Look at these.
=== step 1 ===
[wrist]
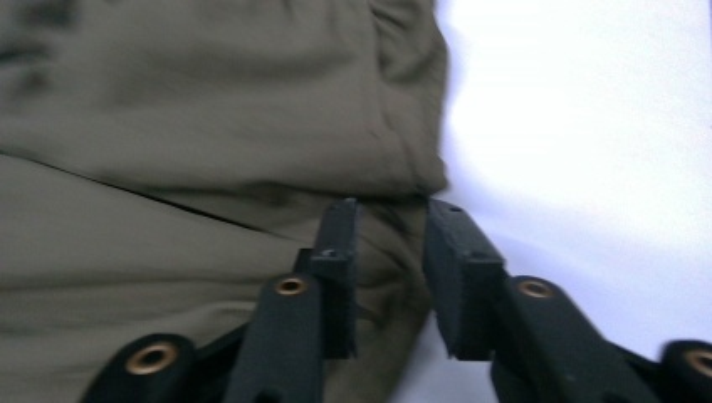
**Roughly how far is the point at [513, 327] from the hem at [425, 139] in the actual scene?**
9.5cm

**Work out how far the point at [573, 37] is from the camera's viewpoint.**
19.2cm

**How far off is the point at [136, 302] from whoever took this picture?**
12.0cm

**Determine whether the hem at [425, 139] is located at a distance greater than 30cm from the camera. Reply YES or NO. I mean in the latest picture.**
NO

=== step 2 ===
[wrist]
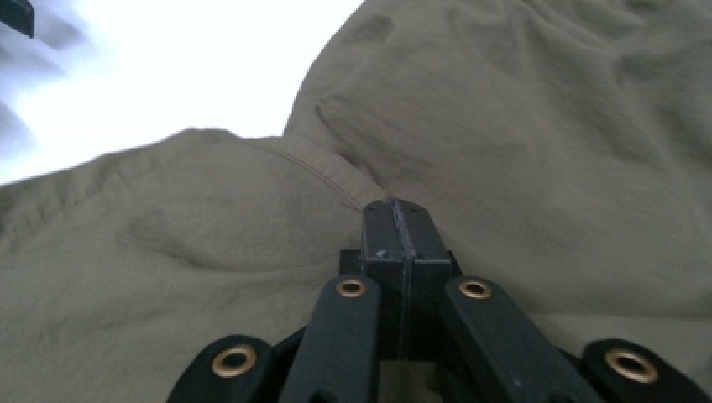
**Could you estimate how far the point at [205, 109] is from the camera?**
23.0cm

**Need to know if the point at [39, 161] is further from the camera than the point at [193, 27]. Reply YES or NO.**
NO

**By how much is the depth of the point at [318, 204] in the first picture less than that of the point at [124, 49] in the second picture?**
12.5cm

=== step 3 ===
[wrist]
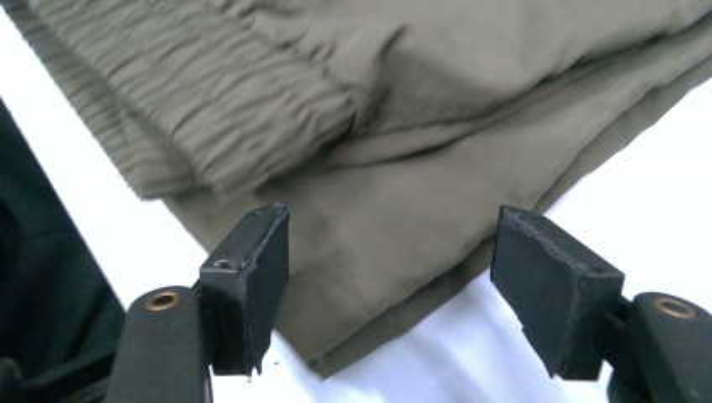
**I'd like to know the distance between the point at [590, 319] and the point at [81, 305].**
24.3cm

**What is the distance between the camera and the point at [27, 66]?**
19.8cm

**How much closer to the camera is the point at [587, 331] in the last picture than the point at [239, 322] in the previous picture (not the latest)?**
7.6cm

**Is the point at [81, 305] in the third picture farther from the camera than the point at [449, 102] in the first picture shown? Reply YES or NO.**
YES

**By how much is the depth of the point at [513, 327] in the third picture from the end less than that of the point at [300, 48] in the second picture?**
19.1cm

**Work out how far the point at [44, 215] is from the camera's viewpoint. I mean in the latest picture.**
21.5cm

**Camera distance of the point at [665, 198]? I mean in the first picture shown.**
14.2cm

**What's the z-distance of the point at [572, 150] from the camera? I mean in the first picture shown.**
15.6cm

